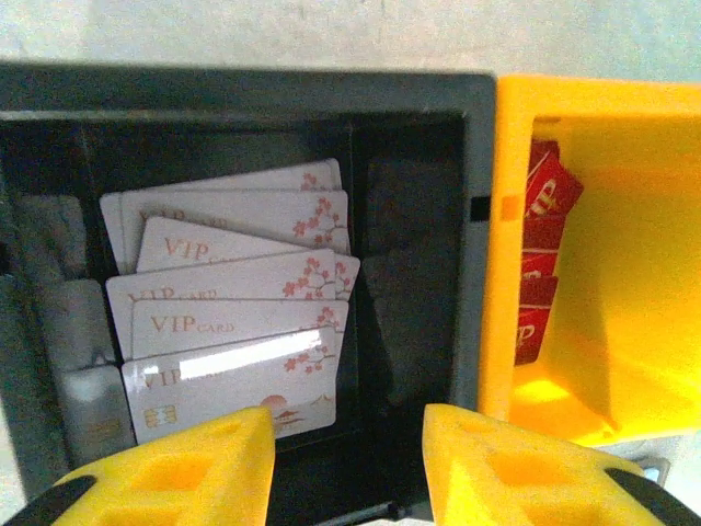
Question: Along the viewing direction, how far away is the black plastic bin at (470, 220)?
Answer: 0.117 m

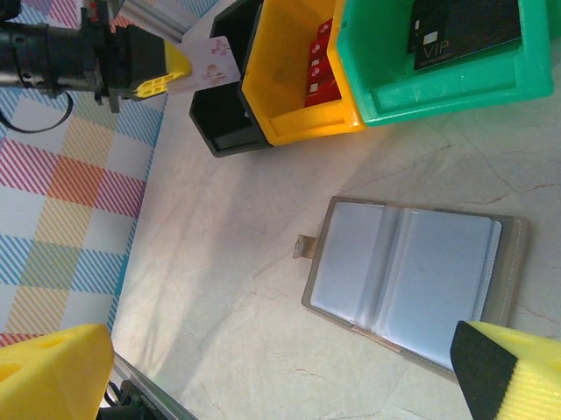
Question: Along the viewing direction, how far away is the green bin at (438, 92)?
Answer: 0.227 m

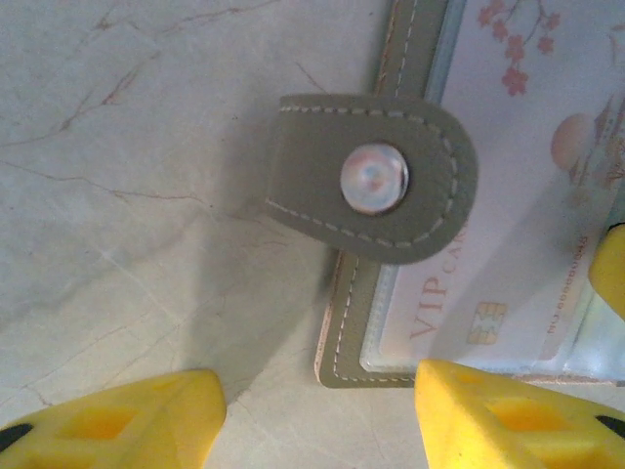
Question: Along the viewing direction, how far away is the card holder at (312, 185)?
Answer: 0.057 m

